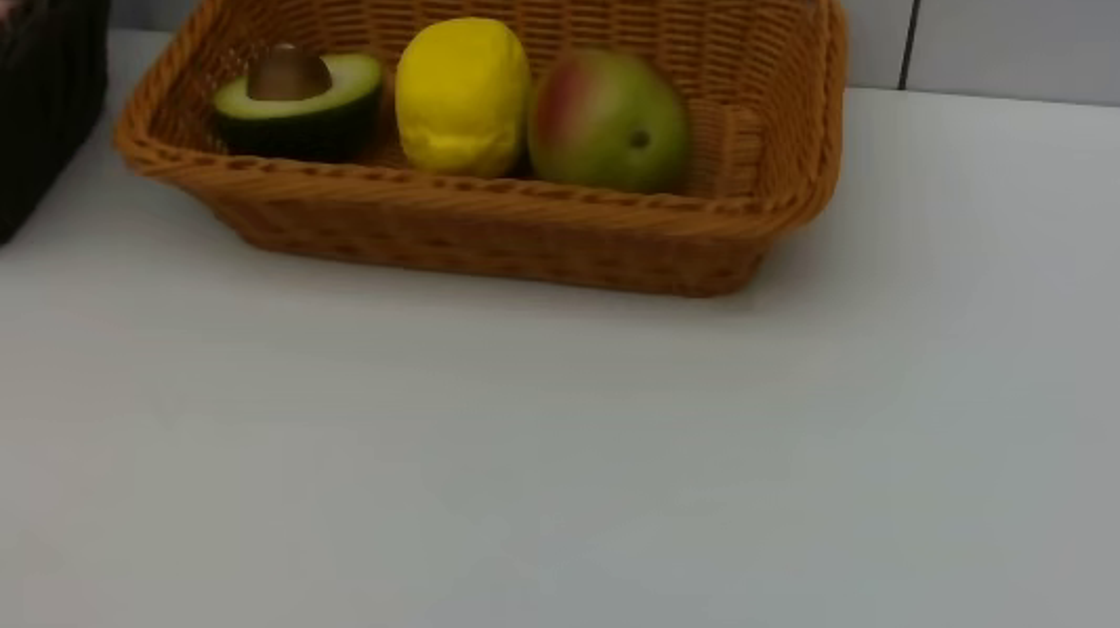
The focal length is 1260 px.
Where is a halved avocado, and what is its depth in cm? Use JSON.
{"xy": [328, 127], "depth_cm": 54.5}
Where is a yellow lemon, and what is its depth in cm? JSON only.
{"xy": [465, 80], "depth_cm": 51.5}
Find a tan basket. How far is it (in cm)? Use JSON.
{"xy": [749, 45], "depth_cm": 60.4}
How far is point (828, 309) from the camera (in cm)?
53.2
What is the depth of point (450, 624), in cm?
41.6
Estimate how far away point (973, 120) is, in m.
0.633
